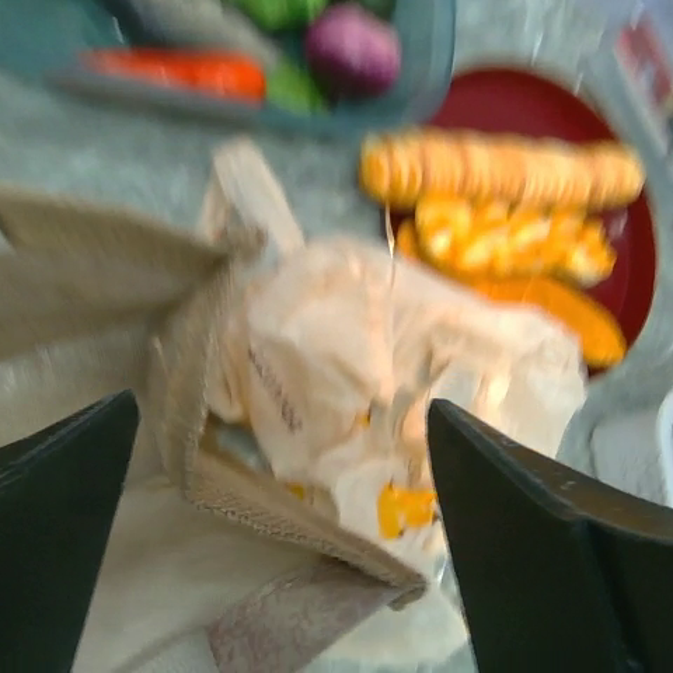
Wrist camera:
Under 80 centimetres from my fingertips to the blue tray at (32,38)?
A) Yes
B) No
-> A)
